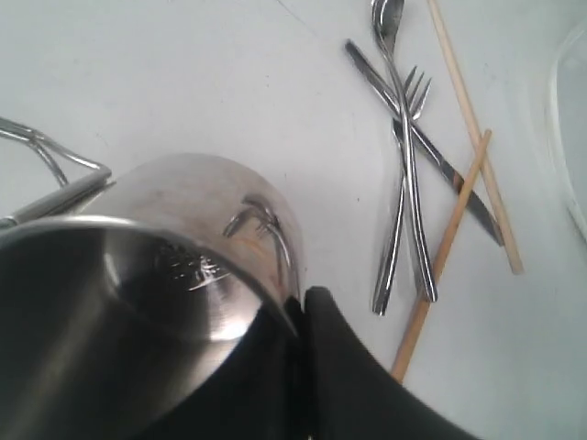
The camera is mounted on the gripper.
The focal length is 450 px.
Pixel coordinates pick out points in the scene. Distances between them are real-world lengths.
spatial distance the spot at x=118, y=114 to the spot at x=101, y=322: 0.084 metres
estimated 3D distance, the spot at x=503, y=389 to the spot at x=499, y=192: 0.150 metres
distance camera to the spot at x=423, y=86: 0.331 metres
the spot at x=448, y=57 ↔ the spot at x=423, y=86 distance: 0.045 metres
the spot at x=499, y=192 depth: 0.374 metres
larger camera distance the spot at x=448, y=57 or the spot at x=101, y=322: the spot at x=448, y=57
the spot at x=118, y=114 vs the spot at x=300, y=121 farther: the spot at x=300, y=121
